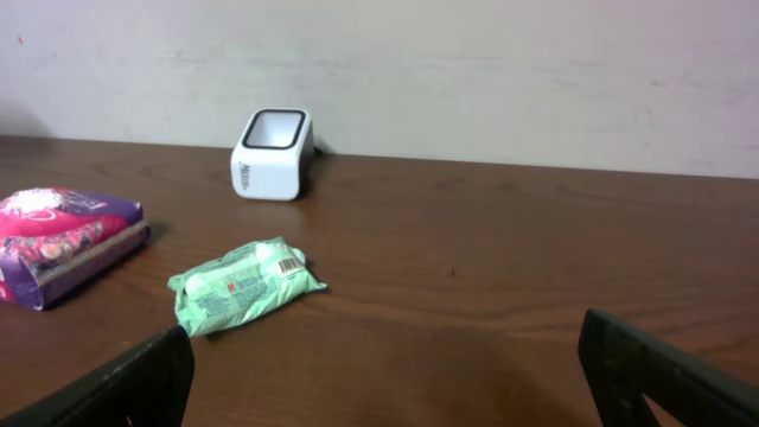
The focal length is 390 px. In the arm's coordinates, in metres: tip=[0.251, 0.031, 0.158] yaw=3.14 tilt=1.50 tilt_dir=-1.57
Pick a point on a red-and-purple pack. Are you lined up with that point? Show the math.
Red-and-purple pack: at (69, 229)
Spot straight below the gripper: below the image
Gap right in the image: about -0.273 m
Gap up in the image: about 0.221 m
Image right, in the arm's axes = (cos(yaw), sin(yaw)) = (cos(3.14), sin(3.14)) = (-1.000, 0.002)
Image up, in the arm's axes = (-sin(yaw), cos(yaw)) = (-0.002, -1.000)
Move = gap right * image right + gap up * image up = -0.273 * (-1.000, 0.002) + 0.221 * (-0.002, -1.000) = (0.273, -0.222) m
New position = tip + move = (0.251, 0.031) + (0.273, -0.222) = (0.524, -0.191) m
Length of the move = sqrt(0.273^2 + (-0.222)^2) = 0.352 m
Lined up (within 0.02 m)? 0.352 >= 0.02, so no
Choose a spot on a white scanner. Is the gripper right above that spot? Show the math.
White scanner: at (273, 153)
Spot straight below the gripper: below the image
Gap right in the image: about -0.128 m
Gap up in the image: about 0.380 m
Image right, in the arm's axes = (cos(yaw), sin(yaw)) = (cos(3.14), sin(3.14)) = (-1.000, 0.002)
Image up, in the arm's axes = (-sin(yaw), cos(yaw)) = (-0.002, -1.000)
Move = gap right * image right + gap up * image up = -0.128 * (-1.000, 0.002) + 0.380 * (-0.002, -1.000) = (0.127, -0.380) m
New position = tip + move = (0.251, 0.031) + (0.127, -0.380) = (0.378, -0.349) m
Length of the move = sqrt(0.127^2 + (-0.380)^2) = 0.401 m
Lined up (within 0.02 m)? 0.401 >= 0.02, so no
